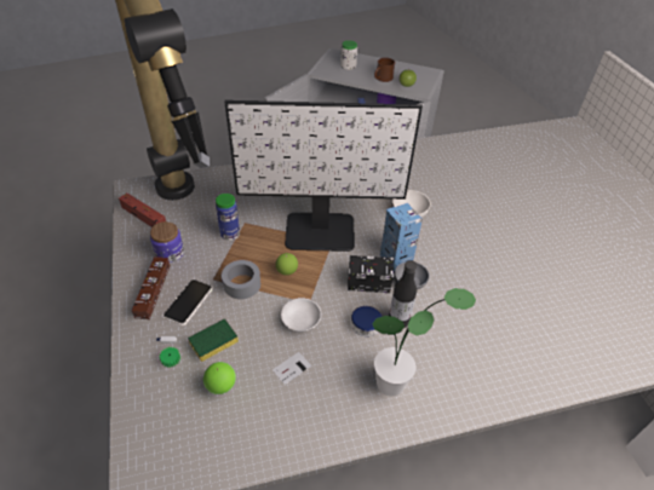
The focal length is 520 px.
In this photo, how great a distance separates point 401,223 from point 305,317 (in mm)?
371

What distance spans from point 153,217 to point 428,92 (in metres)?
1.28

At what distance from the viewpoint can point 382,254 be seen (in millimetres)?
1609

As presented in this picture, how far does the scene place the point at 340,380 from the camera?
1.32 metres

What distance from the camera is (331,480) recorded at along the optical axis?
1.85 meters

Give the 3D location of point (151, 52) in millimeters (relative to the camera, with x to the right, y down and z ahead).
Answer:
(-400, -439, 1199)

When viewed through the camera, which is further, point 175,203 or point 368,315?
point 175,203

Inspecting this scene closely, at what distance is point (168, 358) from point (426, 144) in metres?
1.27

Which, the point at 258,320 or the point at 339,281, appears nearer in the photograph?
the point at 258,320

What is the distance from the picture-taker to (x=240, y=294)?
1472mm

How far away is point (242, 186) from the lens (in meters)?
1.55

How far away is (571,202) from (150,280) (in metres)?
1.41

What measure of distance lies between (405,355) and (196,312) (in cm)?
58.5

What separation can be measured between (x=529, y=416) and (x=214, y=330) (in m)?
0.82

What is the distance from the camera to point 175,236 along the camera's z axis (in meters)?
1.53

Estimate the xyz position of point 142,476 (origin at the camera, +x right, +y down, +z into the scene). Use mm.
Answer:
(-406, 508, 1137)

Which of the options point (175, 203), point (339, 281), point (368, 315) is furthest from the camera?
point (175, 203)

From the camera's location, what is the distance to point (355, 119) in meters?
1.38

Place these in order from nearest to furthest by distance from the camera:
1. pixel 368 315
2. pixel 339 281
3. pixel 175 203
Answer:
pixel 368 315 < pixel 339 281 < pixel 175 203

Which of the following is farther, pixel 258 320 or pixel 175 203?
pixel 175 203

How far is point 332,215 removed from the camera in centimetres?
172.8

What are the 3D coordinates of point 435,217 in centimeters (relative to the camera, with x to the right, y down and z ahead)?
(36.0, -9.2, 175.5)

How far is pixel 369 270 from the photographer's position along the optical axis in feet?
4.85
